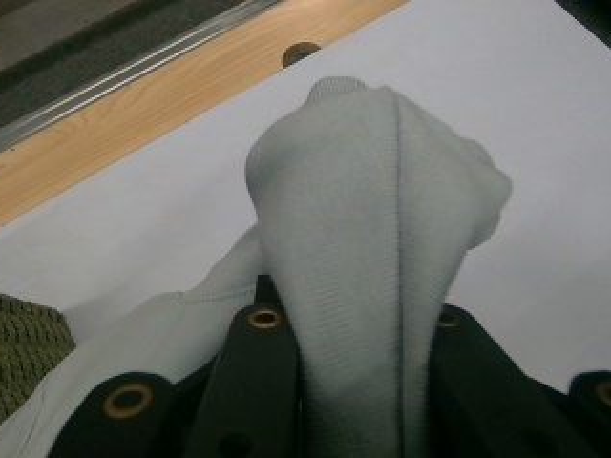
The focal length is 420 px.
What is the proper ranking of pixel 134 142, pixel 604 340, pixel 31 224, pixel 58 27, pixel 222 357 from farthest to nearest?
pixel 58 27
pixel 134 142
pixel 31 224
pixel 604 340
pixel 222 357

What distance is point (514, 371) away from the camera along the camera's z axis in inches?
2.54

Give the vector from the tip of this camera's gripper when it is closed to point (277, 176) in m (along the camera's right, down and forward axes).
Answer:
(-0.010, -0.019, -0.024)

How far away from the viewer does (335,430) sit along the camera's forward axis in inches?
2.77

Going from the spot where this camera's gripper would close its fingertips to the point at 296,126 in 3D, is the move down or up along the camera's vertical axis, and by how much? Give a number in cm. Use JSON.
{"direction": "up", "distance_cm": 3.0}

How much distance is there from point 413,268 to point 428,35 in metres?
0.428

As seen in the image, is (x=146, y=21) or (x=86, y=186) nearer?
(x=86, y=186)

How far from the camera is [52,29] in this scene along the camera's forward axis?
1237mm

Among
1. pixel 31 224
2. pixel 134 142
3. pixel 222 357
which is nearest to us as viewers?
pixel 222 357

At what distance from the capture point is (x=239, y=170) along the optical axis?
1.274 ft

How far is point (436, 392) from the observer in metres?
0.068

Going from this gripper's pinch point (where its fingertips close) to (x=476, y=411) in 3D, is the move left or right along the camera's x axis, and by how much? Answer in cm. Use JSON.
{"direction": "right", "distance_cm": 1.9}

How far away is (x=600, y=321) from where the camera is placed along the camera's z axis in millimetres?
335

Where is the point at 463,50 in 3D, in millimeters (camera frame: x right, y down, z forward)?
(159, -181, 427)

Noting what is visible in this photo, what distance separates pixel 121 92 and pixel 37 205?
0.493ft

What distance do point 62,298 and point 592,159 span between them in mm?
488

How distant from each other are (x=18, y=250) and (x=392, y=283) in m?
0.405

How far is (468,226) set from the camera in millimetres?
80

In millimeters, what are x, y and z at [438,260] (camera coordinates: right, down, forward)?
(24, 6, 77)

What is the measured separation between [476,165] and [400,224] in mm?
28

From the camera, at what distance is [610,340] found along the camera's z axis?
12.98 inches

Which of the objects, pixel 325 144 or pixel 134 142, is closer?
pixel 325 144

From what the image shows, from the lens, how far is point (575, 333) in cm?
33.3

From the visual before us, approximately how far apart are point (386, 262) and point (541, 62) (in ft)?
1.449

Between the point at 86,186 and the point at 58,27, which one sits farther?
the point at 58,27

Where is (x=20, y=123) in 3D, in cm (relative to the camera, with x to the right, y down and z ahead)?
(-81.5, -30.3, 113.5)

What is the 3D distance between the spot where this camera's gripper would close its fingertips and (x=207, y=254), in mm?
264
